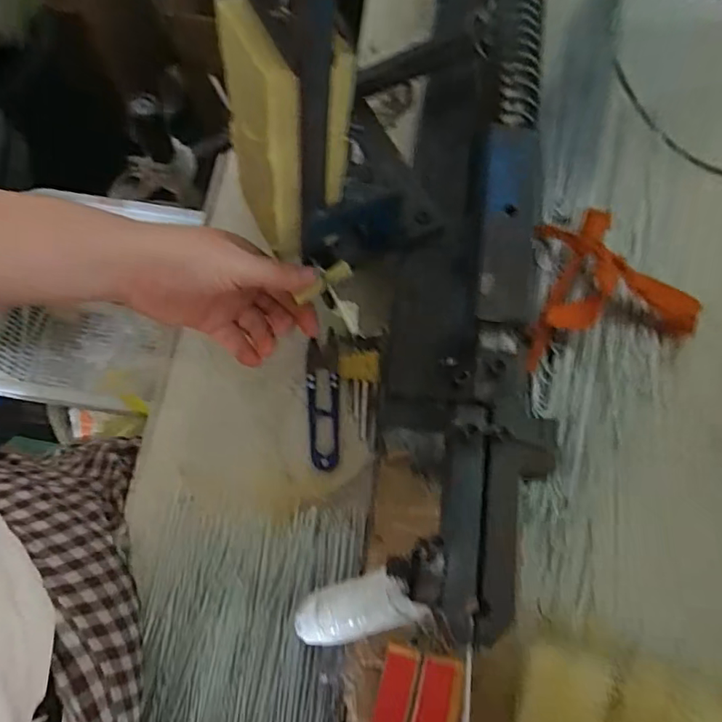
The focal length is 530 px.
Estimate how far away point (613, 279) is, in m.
0.417
